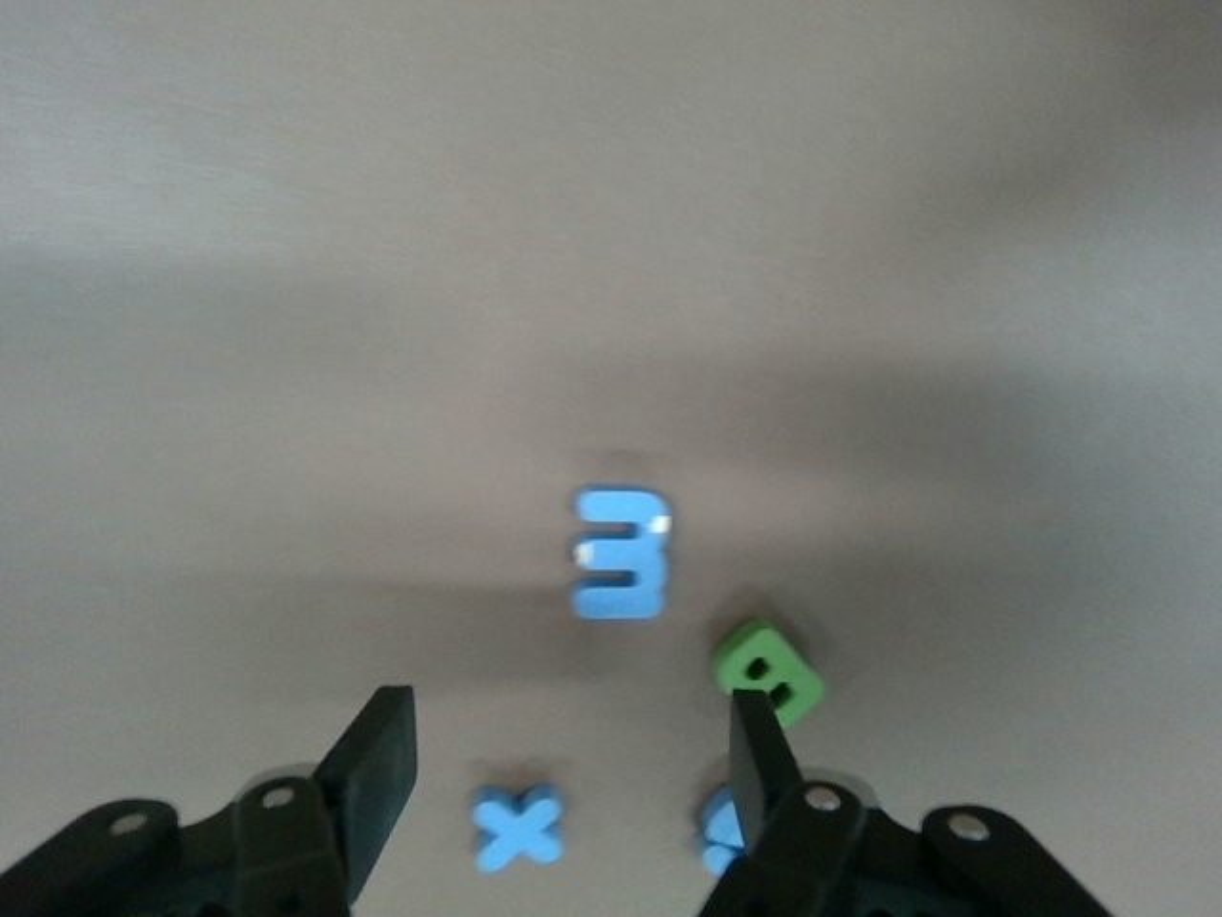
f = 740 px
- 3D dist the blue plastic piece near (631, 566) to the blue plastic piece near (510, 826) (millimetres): 86
